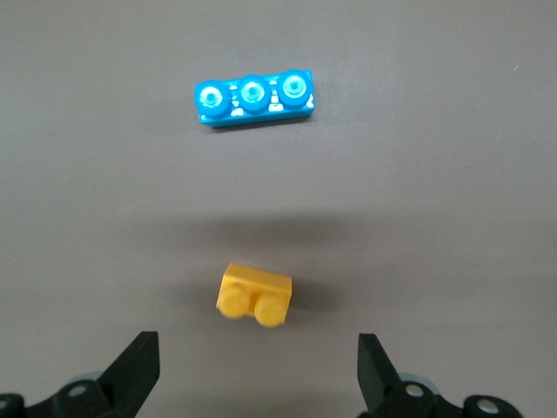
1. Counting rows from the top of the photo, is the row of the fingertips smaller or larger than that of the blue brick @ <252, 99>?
larger
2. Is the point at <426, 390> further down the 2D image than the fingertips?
yes
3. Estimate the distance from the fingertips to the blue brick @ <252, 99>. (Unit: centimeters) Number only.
18
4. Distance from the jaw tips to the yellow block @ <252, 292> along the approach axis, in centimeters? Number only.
13
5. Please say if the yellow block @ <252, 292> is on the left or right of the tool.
left
